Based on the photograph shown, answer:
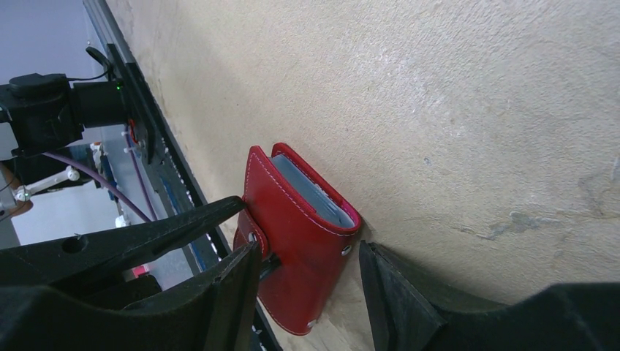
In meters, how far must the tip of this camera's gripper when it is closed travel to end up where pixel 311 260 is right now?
0.02

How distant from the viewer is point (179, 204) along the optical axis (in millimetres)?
406

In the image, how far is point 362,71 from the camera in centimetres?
13.1

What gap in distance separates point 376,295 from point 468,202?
50 mm

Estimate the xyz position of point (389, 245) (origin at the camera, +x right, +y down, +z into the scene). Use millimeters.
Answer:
(33, 30, 144)

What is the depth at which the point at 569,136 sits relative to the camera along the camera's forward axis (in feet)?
0.27

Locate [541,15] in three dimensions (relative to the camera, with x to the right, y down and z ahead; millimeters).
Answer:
(59, -43, 82)

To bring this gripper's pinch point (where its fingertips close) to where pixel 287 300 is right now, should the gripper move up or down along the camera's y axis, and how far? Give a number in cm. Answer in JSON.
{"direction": "down", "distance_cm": 4.7}

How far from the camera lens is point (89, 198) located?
8.793ft

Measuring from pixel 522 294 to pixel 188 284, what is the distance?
4.15 inches

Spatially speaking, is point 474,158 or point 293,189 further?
point 293,189

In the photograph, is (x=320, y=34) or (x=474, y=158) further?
(x=320, y=34)

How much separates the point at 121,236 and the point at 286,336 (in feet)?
0.53

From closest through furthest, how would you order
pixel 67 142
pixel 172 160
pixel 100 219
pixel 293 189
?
1. pixel 293 189
2. pixel 172 160
3. pixel 67 142
4. pixel 100 219

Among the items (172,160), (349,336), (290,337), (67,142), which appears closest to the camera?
(349,336)

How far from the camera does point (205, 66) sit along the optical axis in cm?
25.1

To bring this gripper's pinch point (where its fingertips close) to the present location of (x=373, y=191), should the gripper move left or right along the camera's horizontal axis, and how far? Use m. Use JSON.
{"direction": "right", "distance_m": 0.028}

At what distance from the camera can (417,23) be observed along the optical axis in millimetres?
108

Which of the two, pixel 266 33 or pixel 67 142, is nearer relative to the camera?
pixel 266 33

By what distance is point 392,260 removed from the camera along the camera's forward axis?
11.0cm

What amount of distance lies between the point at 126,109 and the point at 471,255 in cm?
48.9

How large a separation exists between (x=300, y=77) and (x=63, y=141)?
0.40 m

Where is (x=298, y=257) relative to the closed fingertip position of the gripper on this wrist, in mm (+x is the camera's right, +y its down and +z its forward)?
(-7, 15, 18)

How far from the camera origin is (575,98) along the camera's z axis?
0.263 ft

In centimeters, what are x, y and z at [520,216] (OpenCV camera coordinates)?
(6.3, 1.1, 9.8)

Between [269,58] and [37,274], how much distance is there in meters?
0.15

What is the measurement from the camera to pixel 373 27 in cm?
12.2
